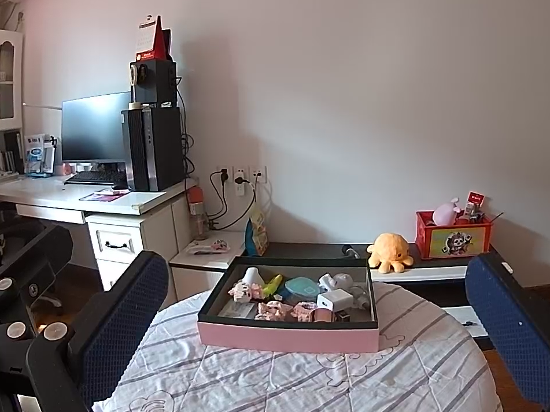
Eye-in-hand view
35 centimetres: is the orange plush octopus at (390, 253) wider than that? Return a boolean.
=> False
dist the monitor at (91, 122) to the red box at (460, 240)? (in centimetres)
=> 187.4
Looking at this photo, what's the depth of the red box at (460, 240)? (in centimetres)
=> 140.6
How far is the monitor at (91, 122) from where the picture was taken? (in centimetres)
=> 159.3
